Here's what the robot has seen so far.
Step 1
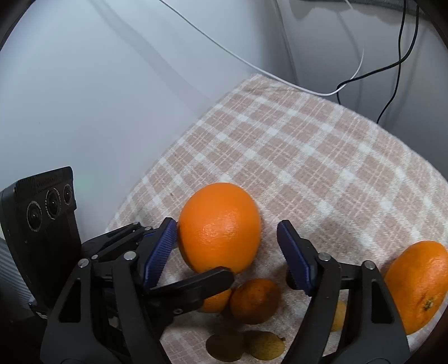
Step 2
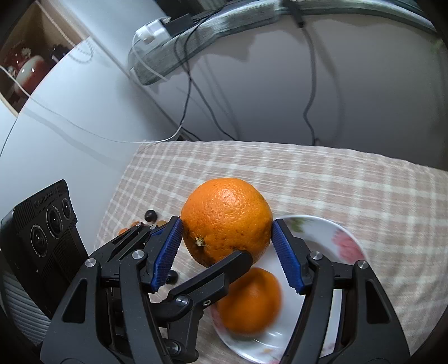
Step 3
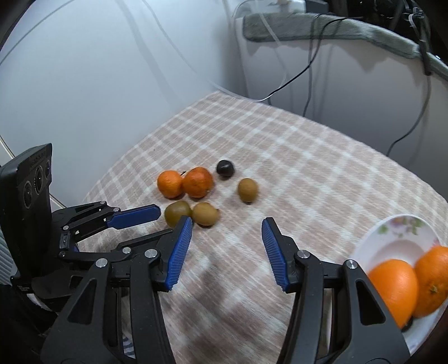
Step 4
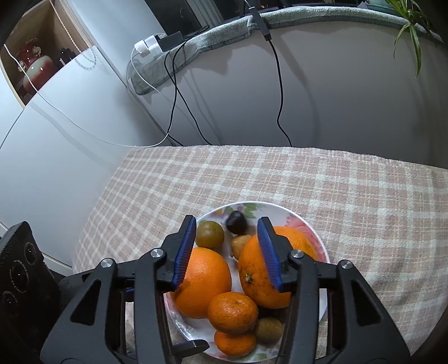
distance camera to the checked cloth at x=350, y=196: 169 millimeters
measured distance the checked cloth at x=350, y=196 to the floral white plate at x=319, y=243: 86 millimeters
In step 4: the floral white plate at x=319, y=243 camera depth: 130 millimeters
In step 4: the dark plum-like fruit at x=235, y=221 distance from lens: 175 millimeters
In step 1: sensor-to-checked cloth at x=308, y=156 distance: 140 millimeters
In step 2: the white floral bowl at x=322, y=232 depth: 151 millimeters
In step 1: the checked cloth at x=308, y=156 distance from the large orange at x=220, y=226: 101 millimeters
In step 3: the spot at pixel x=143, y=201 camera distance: 235 millimeters
